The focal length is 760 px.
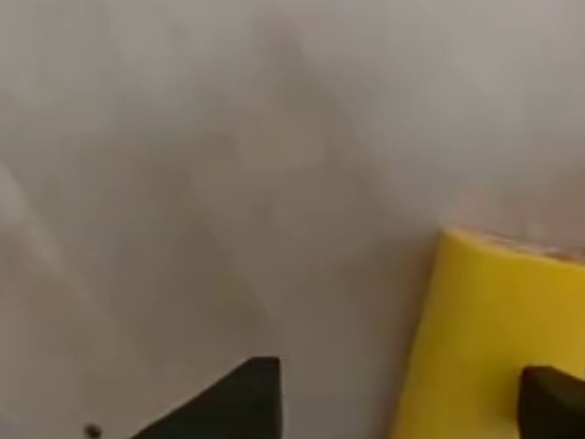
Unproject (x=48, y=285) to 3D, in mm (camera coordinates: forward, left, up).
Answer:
(119, 38, -10)

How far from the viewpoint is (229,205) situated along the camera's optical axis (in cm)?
11.8

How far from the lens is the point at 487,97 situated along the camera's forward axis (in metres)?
0.12

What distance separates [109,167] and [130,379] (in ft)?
0.11

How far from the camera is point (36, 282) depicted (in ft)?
0.39

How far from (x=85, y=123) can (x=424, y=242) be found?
0.06 metres

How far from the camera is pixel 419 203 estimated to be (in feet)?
0.39

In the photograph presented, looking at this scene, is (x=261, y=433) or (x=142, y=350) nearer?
(x=261, y=433)

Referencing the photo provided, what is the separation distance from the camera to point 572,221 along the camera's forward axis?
121 millimetres

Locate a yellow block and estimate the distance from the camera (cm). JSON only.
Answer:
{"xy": [480, 416], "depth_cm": 11.1}

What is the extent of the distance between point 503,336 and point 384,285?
0.02 meters

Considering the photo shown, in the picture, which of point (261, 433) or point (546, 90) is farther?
point (546, 90)

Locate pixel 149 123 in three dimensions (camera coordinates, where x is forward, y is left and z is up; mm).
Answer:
(116, 21, 14)

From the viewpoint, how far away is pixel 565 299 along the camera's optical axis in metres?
0.11

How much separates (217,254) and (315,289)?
1.6cm

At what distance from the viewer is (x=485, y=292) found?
10.8 cm

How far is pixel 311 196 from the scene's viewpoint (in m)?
0.12

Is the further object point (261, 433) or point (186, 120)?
point (186, 120)
